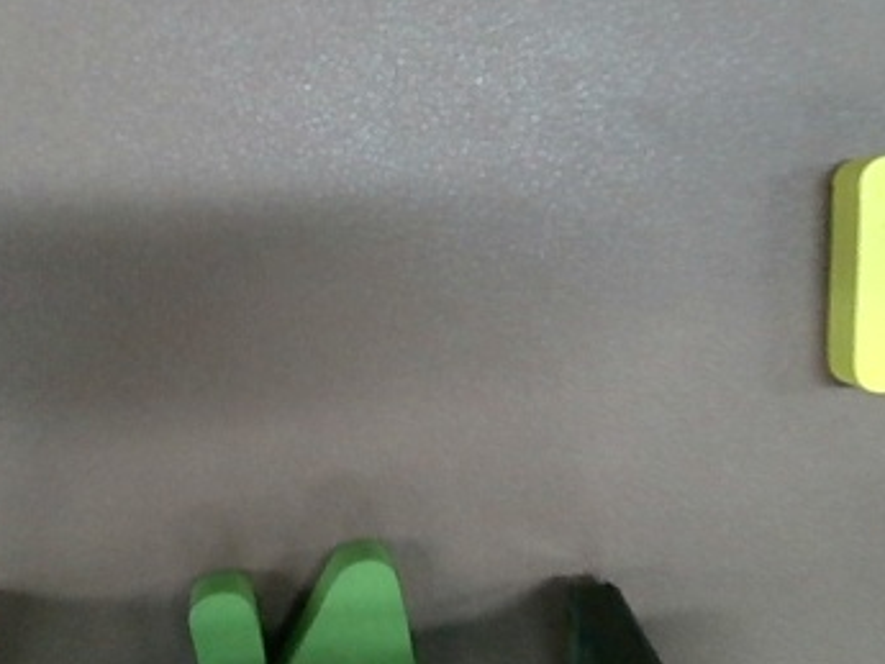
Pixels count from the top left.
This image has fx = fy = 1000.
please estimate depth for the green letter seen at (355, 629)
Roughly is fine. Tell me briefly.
5 inches.
